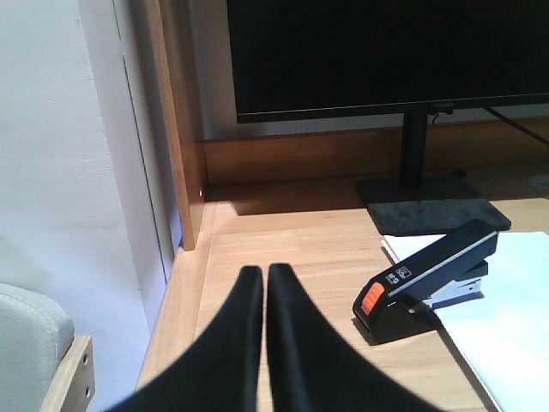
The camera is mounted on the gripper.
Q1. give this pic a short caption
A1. a wooden desk with a monitor and paper

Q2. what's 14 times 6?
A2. 84

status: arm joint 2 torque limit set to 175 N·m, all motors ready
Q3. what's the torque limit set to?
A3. 175 N·m

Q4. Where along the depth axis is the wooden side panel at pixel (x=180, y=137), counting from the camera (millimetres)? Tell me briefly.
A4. Maybe 520 millimetres.

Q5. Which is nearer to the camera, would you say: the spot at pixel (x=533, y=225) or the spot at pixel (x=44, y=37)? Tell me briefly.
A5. The spot at pixel (x=44, y=37) is closer.

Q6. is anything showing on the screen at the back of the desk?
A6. no, the screen is dark and blank.

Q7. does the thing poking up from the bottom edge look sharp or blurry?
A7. blurry and out of focus

